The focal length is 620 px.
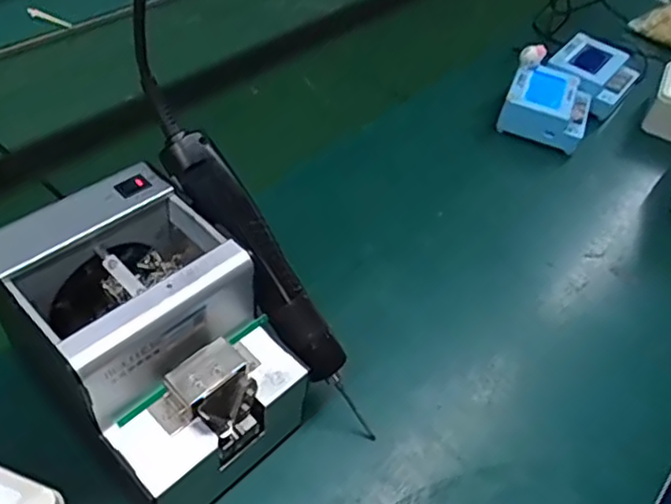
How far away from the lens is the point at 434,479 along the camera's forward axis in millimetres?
453

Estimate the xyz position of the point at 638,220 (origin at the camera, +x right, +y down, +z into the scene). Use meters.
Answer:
(0.328, -0.034, 0.670)

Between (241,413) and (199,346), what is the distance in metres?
0.052

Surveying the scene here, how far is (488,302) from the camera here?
0.576 metres

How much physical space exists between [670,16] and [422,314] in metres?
0.699

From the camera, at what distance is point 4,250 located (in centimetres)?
37.0

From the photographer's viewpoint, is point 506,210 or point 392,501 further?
point 506,210

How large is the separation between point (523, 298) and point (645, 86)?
0.412 m

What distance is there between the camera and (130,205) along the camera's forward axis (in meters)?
0.405

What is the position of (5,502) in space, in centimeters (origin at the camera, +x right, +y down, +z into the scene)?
(-19.3, 14.6, 36.1)

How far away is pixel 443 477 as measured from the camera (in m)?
0.455

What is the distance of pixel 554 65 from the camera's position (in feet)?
2.542

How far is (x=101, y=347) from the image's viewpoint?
1.099 feet

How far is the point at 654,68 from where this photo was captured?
825 millimetres

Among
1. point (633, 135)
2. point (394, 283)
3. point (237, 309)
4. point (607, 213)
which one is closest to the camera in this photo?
point (237, 309)

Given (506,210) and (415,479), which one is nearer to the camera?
(415,479)

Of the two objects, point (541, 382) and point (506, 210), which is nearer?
point (541, 382)

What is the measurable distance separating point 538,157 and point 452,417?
365 millimetres

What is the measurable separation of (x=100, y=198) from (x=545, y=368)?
38.6 centimetres

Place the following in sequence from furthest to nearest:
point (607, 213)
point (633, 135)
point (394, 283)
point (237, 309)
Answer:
point (633, 135)
point (607, 213)
point (394, 283)
point (237, 309)

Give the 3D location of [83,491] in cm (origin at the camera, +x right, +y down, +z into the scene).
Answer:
(-16.7, 15.8, 40.9)

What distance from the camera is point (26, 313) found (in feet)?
1.139

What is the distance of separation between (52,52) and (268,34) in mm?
334
